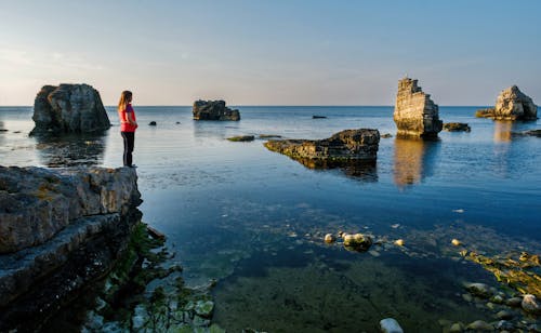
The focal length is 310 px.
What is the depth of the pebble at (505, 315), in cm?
625.6
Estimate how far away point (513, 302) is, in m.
6.67
